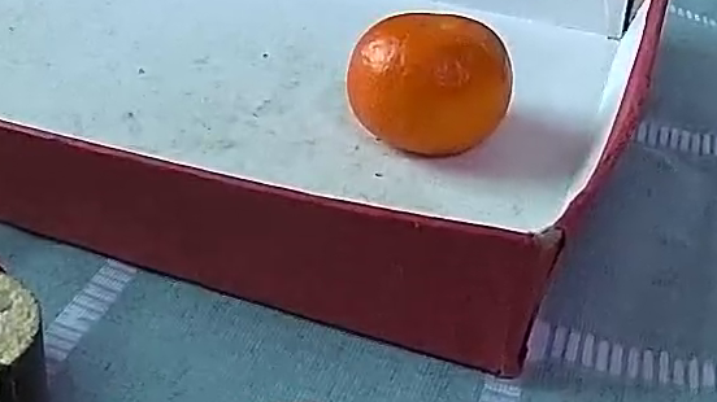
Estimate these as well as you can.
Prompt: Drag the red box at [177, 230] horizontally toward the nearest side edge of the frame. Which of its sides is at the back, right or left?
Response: right

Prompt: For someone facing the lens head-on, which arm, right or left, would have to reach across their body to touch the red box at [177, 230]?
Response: left

